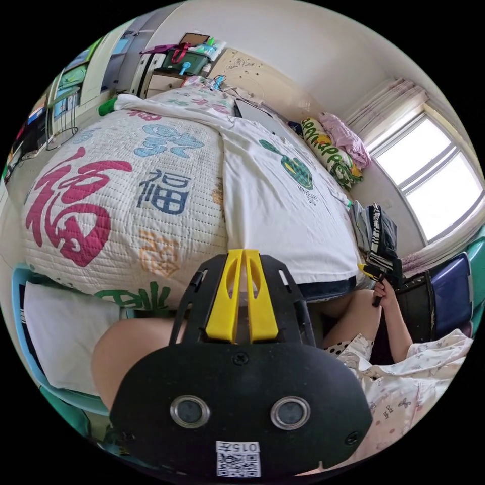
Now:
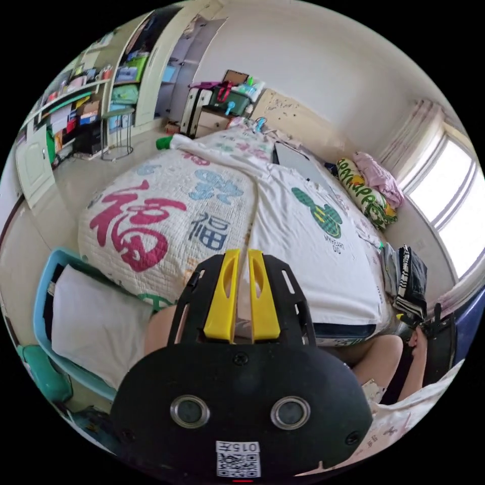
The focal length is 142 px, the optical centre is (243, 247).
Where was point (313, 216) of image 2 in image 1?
[284, 167]
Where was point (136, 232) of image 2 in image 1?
[70, 212]
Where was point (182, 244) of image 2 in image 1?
[129, 214]
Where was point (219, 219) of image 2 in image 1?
[175, 175]
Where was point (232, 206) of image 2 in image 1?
[191, 159]
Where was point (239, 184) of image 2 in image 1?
[197, 136]
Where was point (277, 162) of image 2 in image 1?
[239, 115]
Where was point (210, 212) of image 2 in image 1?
[163, 169]
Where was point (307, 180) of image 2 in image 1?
[273, 133]
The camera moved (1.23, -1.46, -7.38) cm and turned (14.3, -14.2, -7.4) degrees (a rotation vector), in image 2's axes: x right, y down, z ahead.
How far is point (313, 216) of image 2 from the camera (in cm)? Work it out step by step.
In image 1: (284, 167)
Lens distortion: too large to triangulate
Depth by eye ≈ 56.2 cm
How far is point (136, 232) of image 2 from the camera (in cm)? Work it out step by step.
In image 1: (70, 212)
Lens distortion: too large to triangulate
Depth by eye ≈ 25.2 cm
